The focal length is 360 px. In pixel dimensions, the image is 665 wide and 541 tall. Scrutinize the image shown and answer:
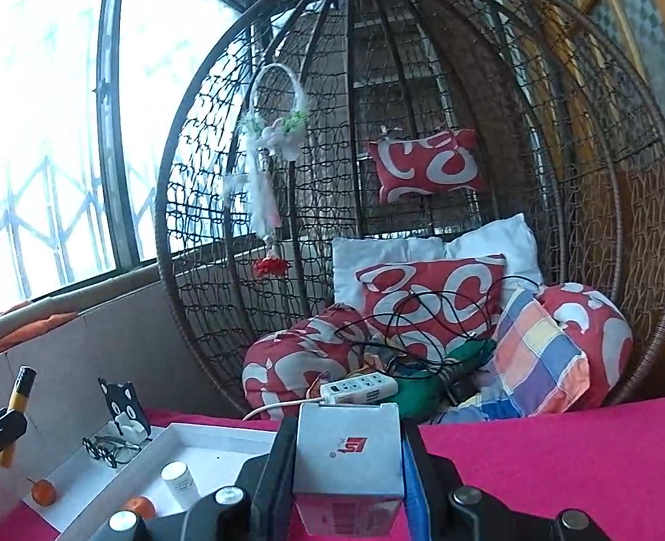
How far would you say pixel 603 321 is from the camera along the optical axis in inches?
16.35

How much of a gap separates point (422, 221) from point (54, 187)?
1052 mm

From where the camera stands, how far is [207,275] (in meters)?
0.755

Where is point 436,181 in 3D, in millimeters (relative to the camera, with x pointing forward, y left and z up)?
(942, -275, 248)

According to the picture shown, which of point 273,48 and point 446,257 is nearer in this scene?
point 273,48

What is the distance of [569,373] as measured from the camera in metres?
0.409

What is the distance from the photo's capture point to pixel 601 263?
62.2cm

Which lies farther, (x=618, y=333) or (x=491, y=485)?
(x=618, y=333)

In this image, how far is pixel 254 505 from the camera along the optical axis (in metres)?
0.067

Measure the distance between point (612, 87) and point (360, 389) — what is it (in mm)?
742

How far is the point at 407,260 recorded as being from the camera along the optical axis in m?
0.998

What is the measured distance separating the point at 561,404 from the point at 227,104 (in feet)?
2.850

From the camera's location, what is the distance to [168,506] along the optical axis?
36.8 centimetres

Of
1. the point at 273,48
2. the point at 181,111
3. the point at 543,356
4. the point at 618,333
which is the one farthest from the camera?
the point at 273,48

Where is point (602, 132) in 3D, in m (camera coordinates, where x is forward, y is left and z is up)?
(0.568, -0.548, 0.317)

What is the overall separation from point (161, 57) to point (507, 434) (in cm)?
153.4

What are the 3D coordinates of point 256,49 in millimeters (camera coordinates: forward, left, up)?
(710, 173, 510)

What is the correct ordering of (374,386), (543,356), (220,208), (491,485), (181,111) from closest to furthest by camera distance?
(491,485)
(543,356)
(374,386)
(181,111)
(220,208)

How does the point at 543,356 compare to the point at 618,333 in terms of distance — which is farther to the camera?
the point at 543,356

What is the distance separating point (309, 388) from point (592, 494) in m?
0.465

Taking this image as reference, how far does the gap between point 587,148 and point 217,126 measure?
0.856 metres

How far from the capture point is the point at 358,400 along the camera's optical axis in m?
0.555

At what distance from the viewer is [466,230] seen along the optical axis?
102.3 centimetres
